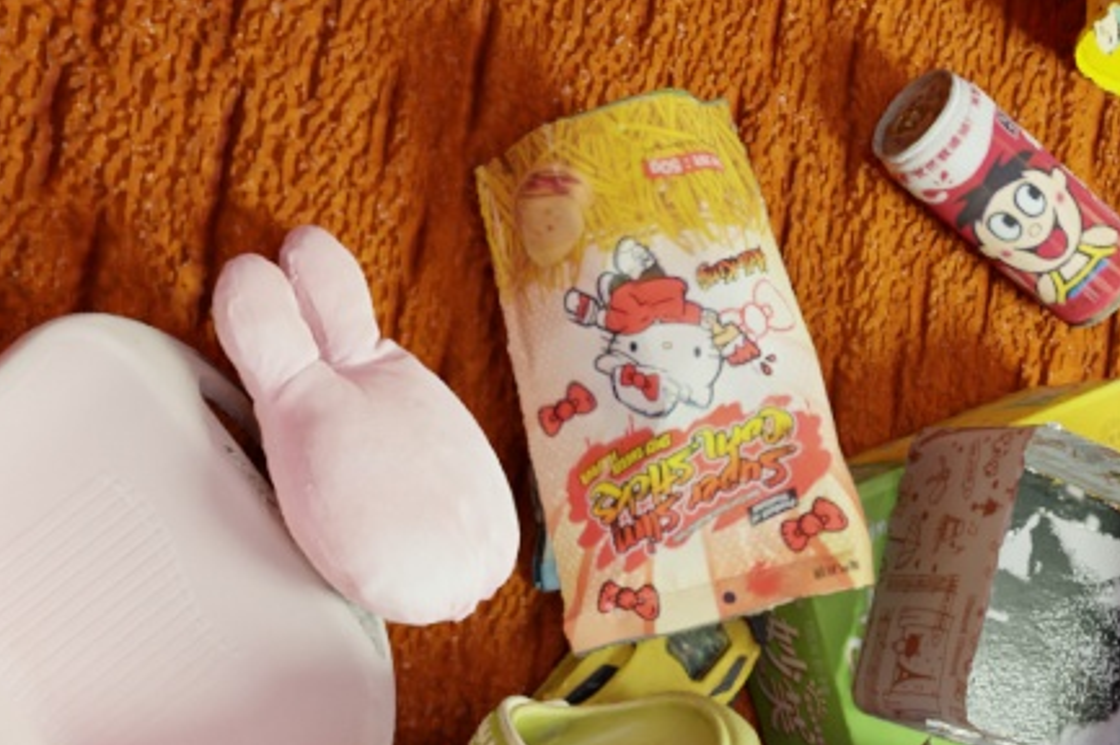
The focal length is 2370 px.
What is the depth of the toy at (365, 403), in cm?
90.3
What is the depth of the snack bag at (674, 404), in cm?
94.8
